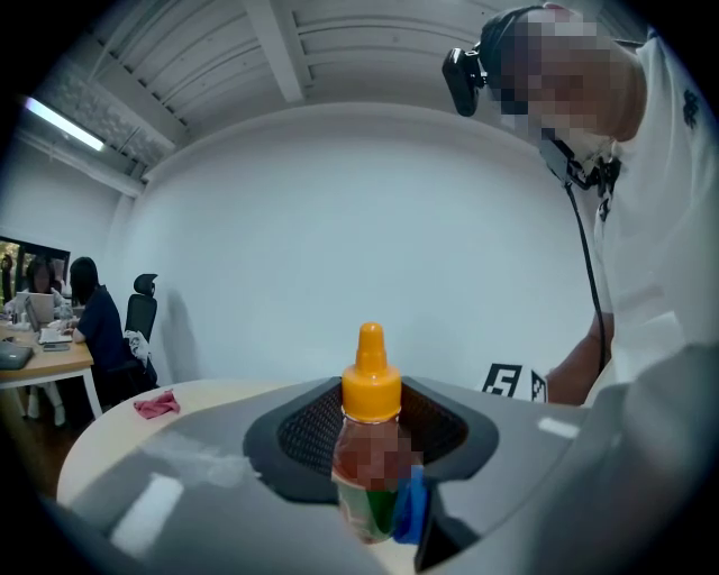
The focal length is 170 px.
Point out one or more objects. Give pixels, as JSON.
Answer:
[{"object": "sauce bottle", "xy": [370, 448]}]

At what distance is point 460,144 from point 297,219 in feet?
4.278

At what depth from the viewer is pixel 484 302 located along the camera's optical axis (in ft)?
2.796

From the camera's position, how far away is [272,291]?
89.8 centimetres

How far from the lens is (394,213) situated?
90.7 centimetres

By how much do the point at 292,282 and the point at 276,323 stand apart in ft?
0.828

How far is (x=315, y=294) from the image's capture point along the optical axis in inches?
35.01

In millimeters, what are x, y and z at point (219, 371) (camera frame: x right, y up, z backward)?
(-953, -551, -873)

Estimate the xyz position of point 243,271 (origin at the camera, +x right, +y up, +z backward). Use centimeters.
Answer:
(-72.7, 11.1, -91.3)

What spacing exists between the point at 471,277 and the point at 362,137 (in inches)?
46.39

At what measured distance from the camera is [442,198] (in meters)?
0.906

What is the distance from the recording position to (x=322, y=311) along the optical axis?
88.1 centimetres

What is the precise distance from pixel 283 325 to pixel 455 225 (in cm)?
114.5

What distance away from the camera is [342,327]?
0.871 meters

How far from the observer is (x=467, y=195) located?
2.959ft
